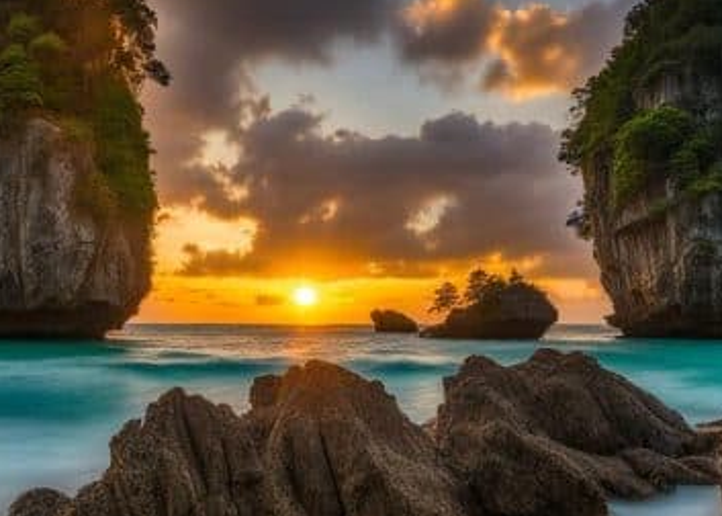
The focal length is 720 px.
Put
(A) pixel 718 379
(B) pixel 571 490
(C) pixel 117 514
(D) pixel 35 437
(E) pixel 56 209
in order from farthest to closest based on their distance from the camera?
(E) pixel 56 209, (A) pixel 718 379, (D) pixel 35 437, (B) pixel 571 490, (C) pixel 117 514

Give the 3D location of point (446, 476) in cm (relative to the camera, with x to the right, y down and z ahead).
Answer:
(68, 179, 619)

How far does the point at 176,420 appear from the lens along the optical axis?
521 centimetres

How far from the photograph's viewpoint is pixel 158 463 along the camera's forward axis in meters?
4.75

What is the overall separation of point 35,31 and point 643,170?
92.6 feet

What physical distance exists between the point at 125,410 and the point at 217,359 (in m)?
14.6

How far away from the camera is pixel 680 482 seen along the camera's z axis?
779 cm

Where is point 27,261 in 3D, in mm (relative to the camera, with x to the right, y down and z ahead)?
(-12760, 144, 26107)

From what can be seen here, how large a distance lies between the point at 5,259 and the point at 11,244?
595 mm

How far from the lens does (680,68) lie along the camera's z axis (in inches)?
1380

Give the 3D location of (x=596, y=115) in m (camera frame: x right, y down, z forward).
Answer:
(13.04, -8.09, 42.34)

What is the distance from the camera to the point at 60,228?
2645 cm

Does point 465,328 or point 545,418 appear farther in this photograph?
point 465,328

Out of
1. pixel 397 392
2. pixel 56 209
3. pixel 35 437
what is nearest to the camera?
pixel 35 437

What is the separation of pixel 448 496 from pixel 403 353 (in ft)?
91.4

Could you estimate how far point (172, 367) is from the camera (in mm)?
21118

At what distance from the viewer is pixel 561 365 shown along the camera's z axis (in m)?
9.21

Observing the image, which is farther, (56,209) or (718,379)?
(56,209)

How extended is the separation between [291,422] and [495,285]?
3987 centimetres

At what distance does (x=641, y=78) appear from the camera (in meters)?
37.0

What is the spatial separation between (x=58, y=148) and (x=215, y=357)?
10472mm

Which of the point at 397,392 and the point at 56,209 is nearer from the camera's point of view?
the point at 397,392

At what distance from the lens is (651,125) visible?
33.8 m
